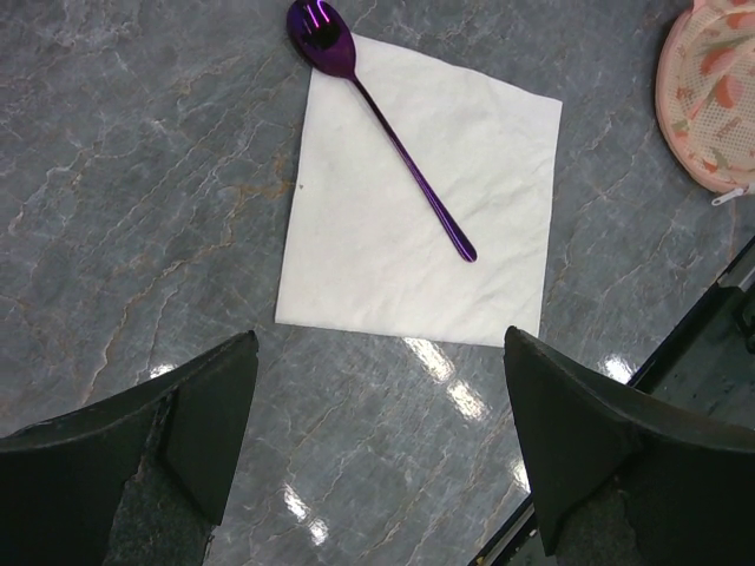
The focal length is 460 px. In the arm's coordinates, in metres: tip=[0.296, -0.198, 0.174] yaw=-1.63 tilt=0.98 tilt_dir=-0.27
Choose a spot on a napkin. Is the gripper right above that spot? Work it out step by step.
Napkin: pixel (373, 265)
Going straight down, the gripper lands at: (309, 328)
Error right in the image ≈ 0.044 m
Error up in the image ≈ 0.043 m
Image right, in the arm's axes = (cos(yaw), sin(yaw)) = (cos(-1.63), sin(-1.63)) = (-0.059, -0.998)
Image up, in the arm's axes = (-sin(yaw), cos(yaw)) = (0.998, -0.059)
Move = error right × image right + error up × image up = 0.044 × (-0.059, -0.998) + 0.043 × (0.998, -0.059) = (0.040, -0.046) m
New position = tip + move = (0.296, -0.198) + (0.040, -0.046) = (0.336, -0.244) m
Length of the move = √(0.040² + (-0.046)²) = 0.061 m
Lined up (within 0.02 m)? 0.061 ≥ 0.02, so no
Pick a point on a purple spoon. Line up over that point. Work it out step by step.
Purple spoon: pixel (321, 35)
Going straight down, the gripper lands at: (309, 328)
Error right in the image ≈ 0.003 m
Error up in the image ≈ 0.188 m
Image right, in the arm's axes = (cos(yaw), sin(yaw)) = (cos(-1.63), sin(-1.63)) = (-0.059, -0.998)
Image up, in the arm's axes = (-sin(yaw), cos(yaw)) = (0.998, -0.059)
Move = error right × image right + error up × image up = 0.003 × (-0.059, -0.998) + 0.188 × (0.998, -0.059) = (0.187, -0.014) m
New position = tip + move = (0.296, -0.198) + (0.187, -0.014) = (0.483, -0.212) m
Length of the move = √(0.187² + (-0.014)²) = 0.188 m
Already lined up (within 0.02 m)? 0.188 ≥ 0.02, so no
